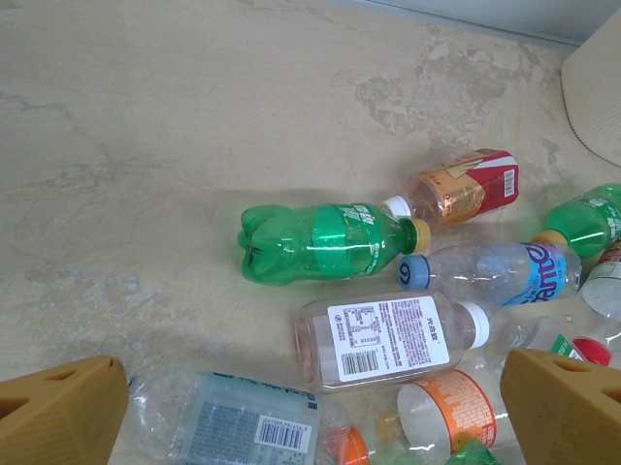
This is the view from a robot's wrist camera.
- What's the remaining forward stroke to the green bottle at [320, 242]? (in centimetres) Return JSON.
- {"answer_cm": 17.5}
